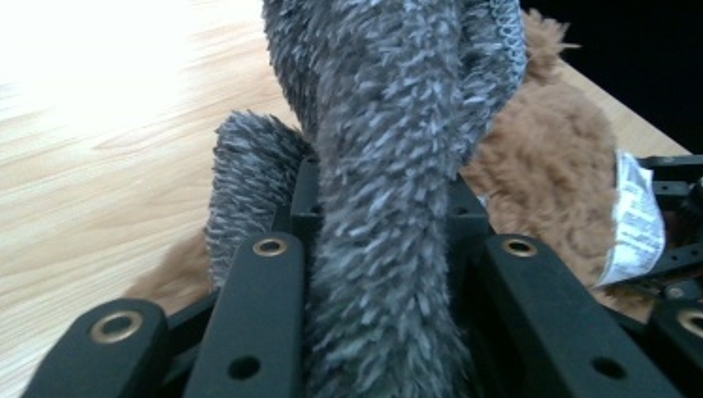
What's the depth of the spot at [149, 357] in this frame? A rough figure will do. Measured from the camera, the spot at [149, 357] is 55 millimeters away.
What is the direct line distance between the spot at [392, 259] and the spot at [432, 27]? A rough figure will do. The spot at [392, 259] and the spot at [432, 27] are 46 millimeters apart.
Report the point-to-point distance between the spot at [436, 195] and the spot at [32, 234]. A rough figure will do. The spot at [436, 195] and the spot at [32, 234] sit about 238 millimeters from each other.
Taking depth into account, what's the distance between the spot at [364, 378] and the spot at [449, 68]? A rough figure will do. From the spot at [364, 378] to the spot at [449, 68] it is 59 millimeters.
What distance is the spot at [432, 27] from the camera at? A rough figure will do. Measured from the camera, the spot at [432, 27] is 80 millimeters away.
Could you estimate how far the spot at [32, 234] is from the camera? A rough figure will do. The image puts the spot at [32, 234] at a depth of 218 millimeters.
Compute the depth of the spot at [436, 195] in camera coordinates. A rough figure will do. The camera sees the spot at [436, 195] at a depth of 74 millimeters.
